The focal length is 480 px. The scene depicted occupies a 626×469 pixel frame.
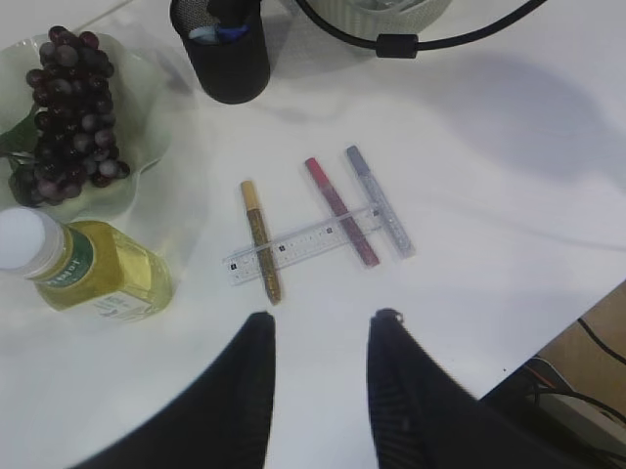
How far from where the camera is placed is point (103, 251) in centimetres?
34.2

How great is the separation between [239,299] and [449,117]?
0.964 feet

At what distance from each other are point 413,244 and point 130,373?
29.7cm

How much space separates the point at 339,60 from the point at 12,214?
1.235ft

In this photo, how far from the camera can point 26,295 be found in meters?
0.473

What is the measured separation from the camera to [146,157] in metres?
0.497

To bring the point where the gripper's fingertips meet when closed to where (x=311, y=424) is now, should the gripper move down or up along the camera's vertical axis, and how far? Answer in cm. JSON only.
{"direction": "down", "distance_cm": 15.5}

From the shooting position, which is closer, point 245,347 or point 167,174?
point 245,347

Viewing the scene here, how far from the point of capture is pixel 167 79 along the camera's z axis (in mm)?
541

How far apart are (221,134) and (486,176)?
0.284m

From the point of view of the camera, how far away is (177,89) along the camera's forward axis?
537 millimetres

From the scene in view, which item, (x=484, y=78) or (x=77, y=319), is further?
(x=484, y=78)

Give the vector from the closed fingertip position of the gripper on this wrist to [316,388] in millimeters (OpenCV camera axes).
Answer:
(0, 126, 326)

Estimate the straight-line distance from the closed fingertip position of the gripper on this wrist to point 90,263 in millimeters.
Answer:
260

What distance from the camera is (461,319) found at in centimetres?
46.2

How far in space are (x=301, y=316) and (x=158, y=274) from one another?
0.139 meters

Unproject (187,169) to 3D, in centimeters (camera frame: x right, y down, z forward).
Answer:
(-13.4, -5.2, 50.9)

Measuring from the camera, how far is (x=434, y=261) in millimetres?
477

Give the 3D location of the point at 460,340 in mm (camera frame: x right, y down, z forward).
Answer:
(138, 115, 456)

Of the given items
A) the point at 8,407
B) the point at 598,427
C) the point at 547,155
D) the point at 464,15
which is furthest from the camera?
the point at 598,427

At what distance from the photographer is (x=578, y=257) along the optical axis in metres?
0.477

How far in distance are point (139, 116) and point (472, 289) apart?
383mm

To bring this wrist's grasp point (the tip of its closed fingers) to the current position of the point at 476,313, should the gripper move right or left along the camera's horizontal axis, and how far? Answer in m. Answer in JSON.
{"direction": "right", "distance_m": 0.154}

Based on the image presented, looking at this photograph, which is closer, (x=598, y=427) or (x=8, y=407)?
(x=8, y=407)

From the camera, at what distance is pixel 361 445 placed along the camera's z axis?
0.433 m

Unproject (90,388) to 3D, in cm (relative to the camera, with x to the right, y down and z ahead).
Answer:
(-20.6, 15.7, 44.9)

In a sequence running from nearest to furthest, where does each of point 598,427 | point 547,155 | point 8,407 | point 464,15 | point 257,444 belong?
point 257,444, point 8,407, point 547,155, point 464,15, point 598,427
